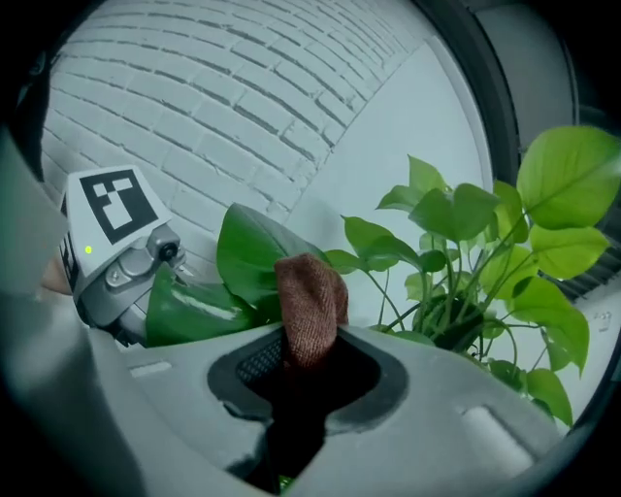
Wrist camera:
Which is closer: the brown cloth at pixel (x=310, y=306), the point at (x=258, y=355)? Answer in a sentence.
The point at (x=258, y=355) is closest.
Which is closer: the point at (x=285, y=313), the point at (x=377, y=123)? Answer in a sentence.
The point at (x=285, y=313) is closest.
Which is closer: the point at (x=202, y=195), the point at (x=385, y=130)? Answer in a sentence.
The point at (x=202, y=195) is closest.
